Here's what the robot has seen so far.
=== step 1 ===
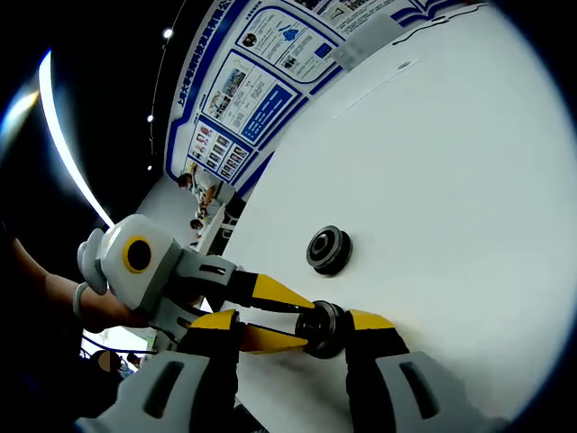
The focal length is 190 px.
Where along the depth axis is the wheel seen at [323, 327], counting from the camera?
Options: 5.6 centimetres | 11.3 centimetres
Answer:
11.3 centimetres
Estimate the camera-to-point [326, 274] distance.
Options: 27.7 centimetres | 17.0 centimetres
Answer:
17.0 centimetres
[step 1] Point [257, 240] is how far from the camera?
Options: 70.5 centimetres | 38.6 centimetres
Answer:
38.6 centimetres
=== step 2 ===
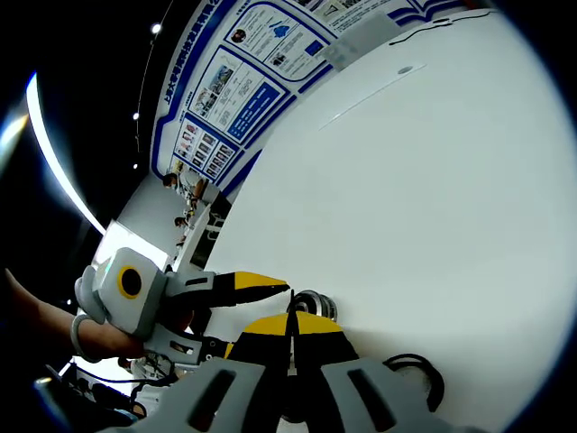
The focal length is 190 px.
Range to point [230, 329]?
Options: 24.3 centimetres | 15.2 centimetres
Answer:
24.3 centimetres
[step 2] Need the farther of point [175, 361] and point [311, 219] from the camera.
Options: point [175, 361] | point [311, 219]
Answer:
point [311, 219]
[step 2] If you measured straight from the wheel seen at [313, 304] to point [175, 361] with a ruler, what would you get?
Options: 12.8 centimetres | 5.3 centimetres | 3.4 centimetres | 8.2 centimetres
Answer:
12.8 centimetres
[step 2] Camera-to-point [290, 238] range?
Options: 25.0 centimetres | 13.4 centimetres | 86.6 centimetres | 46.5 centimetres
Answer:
25.0 centimetres
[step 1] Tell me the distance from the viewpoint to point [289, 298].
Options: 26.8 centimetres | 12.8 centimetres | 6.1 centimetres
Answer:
12.8 centimetres
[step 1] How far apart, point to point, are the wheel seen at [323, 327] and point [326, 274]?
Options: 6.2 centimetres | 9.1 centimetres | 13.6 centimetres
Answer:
6.2 centimetres
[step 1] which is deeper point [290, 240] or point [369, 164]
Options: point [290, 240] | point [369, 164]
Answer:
point [290, 240]
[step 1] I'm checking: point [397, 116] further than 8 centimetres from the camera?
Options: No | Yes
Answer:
Yes
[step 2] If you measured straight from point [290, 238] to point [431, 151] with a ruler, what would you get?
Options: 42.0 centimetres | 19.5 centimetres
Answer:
19.5 centimetres
